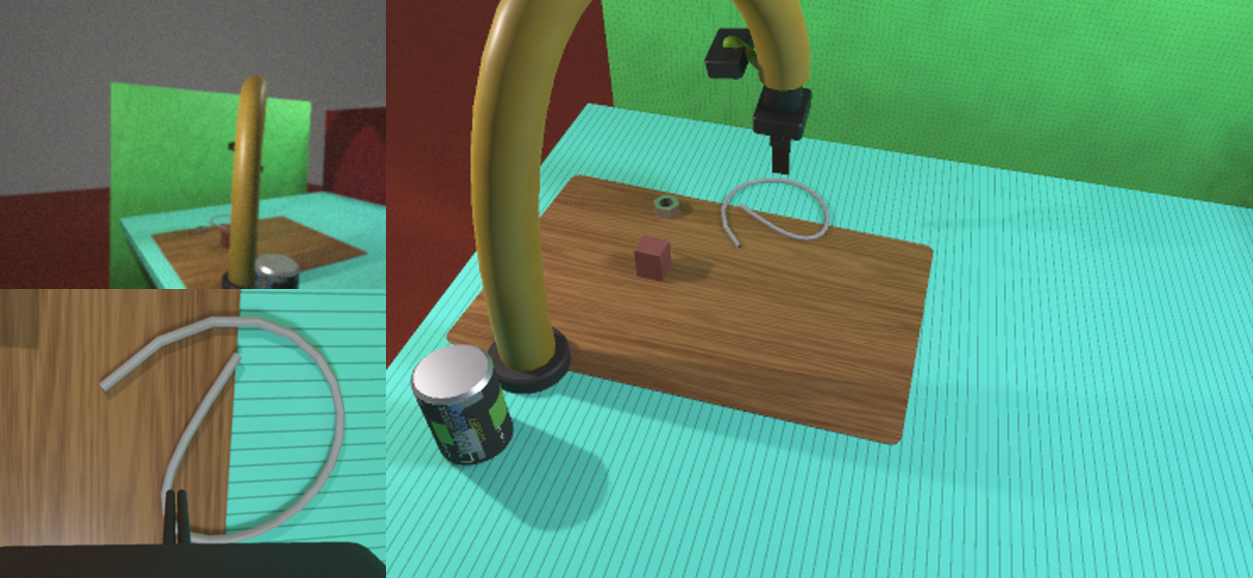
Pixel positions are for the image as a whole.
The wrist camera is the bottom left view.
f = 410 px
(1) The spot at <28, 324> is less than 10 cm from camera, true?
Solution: No.
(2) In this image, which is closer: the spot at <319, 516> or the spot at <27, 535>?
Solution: The spot at <27, 535>.
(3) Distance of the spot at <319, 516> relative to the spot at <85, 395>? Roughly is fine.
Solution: 19 cm.
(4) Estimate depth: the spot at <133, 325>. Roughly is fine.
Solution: 26 cm.
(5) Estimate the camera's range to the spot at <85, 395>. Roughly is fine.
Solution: 26 cm.
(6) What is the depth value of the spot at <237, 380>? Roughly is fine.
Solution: 28 cm.
